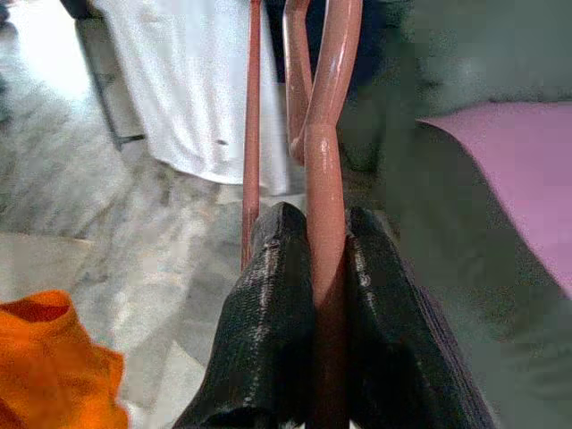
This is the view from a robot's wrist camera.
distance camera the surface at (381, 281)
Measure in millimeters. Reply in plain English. The surface at (381, 281) is at a depth of 60 mm.
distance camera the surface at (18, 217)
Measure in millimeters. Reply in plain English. The surface at (18, 217) is at a depth of 1074 mm.
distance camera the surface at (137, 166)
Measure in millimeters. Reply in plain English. The surface at (137, 166) is at a depth of 1213 mm.
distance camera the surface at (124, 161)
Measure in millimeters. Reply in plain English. The surface at (124, 161) is at a depth of 1229 mm.
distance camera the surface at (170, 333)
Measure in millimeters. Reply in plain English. The surface at (170, 333) is at a depth of 864 mm.
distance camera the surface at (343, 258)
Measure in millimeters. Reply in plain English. The surface at (343, 258) is at a depth of 70 mm.
